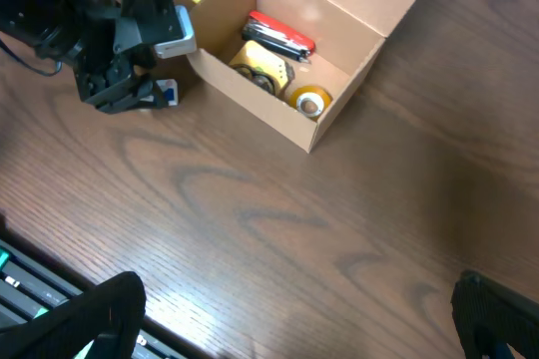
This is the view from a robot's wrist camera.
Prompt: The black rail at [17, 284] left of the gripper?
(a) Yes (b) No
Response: (a) Yes

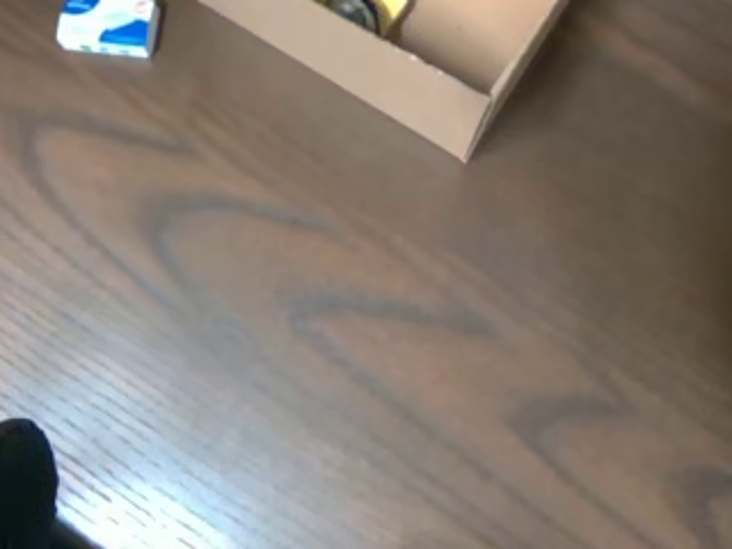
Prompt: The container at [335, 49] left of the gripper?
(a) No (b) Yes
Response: (b) Yes

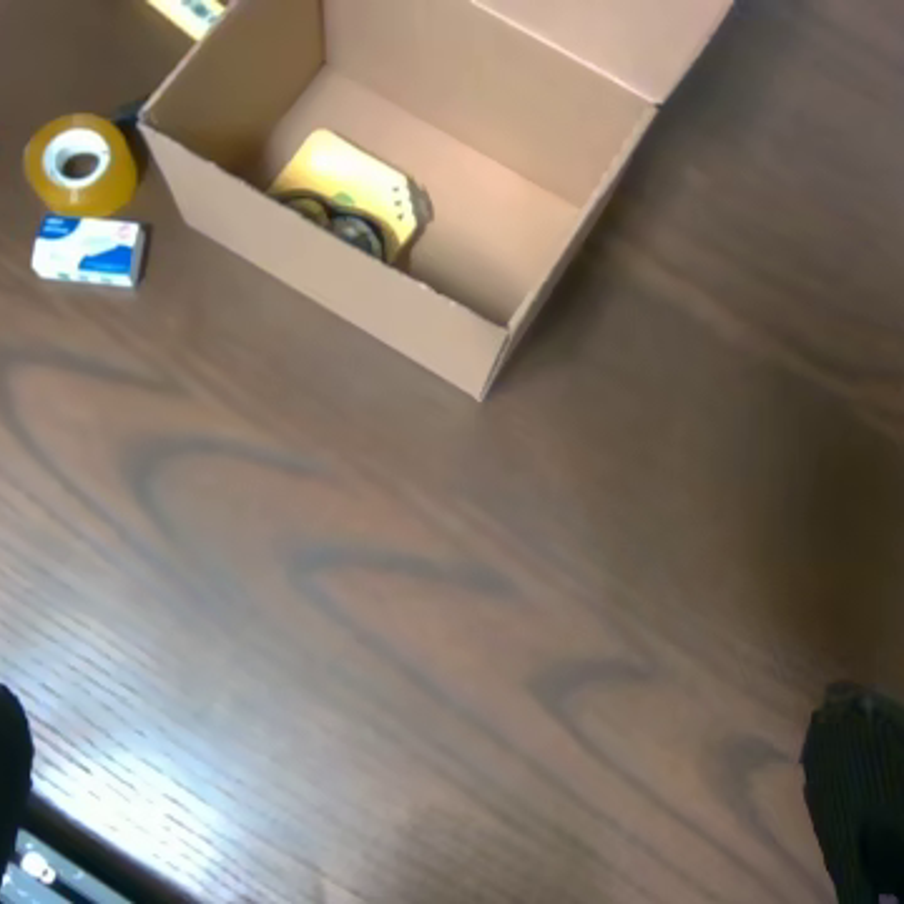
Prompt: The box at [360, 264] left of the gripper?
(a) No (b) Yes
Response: (b) Yes

